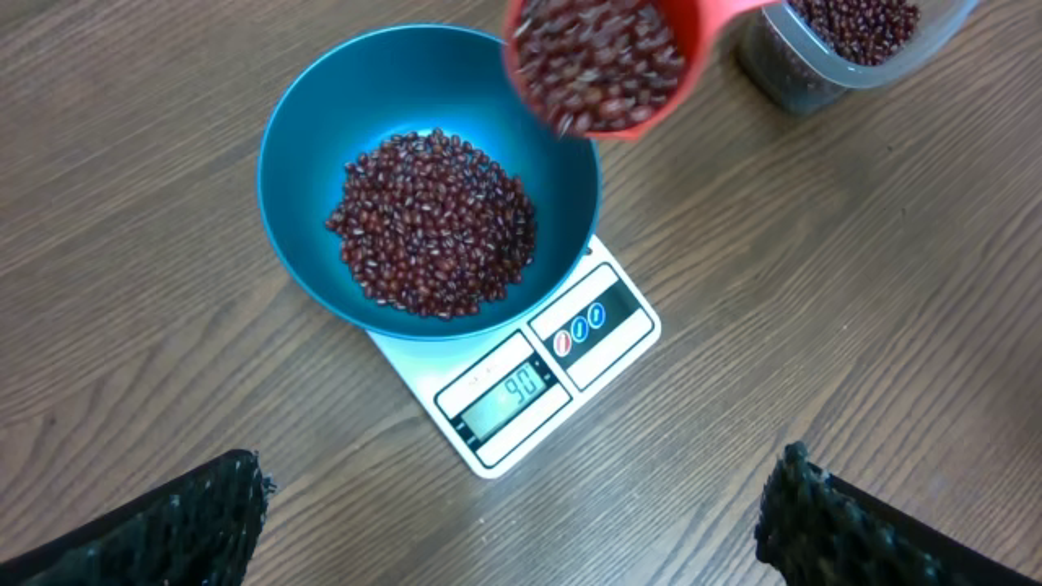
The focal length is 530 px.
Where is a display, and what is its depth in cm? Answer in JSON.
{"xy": [500, 404], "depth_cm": 31.9}
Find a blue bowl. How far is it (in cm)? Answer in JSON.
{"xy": [414, 78], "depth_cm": 30.2}
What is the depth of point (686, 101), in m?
0.407
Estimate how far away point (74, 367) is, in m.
0.312
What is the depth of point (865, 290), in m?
0.389
